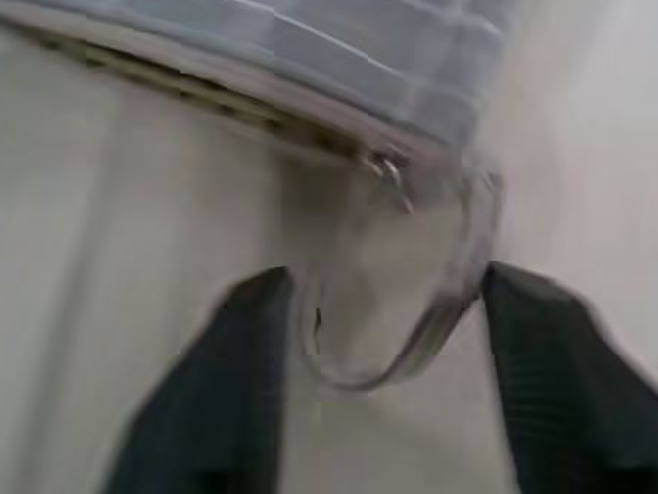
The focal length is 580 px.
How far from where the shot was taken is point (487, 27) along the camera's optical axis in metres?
0.124

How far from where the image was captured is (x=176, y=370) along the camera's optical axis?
0.072m

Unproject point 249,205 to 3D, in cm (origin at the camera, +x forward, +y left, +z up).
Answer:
(12.5, 1.7, 0.9)

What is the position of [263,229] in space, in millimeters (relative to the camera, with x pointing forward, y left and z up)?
(122, 14, 4)

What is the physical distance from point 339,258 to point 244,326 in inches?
1.59

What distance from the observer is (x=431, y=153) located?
0.325ft

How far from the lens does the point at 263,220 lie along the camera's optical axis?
12.3cm

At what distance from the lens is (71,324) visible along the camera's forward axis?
12.0cm

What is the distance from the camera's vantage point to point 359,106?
100 mm

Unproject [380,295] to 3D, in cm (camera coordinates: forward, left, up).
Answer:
(10.6, -0.9, -0.9)

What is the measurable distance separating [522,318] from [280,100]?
58mm

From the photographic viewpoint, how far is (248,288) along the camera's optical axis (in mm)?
88

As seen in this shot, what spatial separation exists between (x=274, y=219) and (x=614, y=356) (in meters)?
0.073

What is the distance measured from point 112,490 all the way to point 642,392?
6.0cm

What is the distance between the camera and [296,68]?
4.13 inches

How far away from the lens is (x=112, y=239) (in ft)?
0.418
